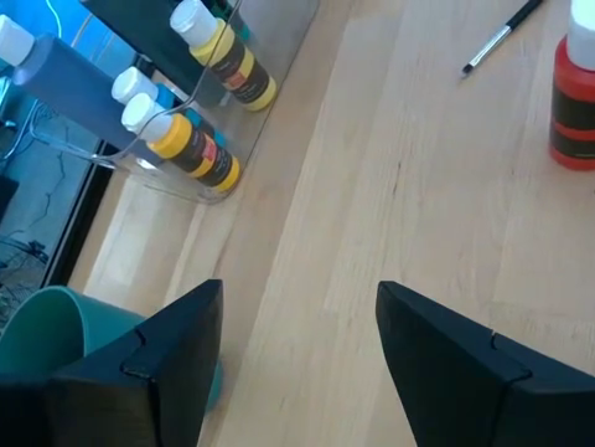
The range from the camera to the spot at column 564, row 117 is 0.189 metres.
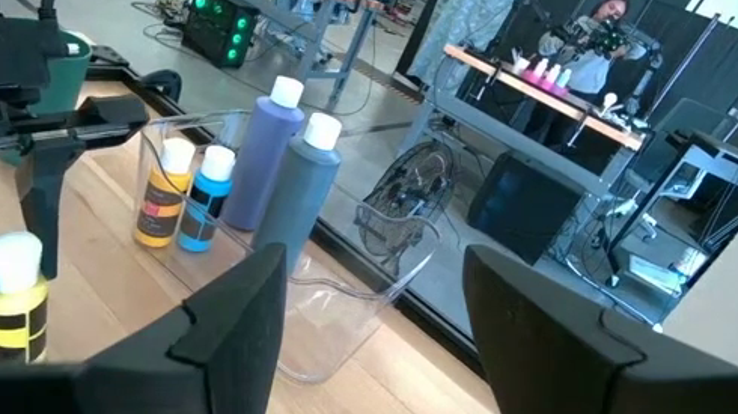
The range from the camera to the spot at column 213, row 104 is 2.885 metres.
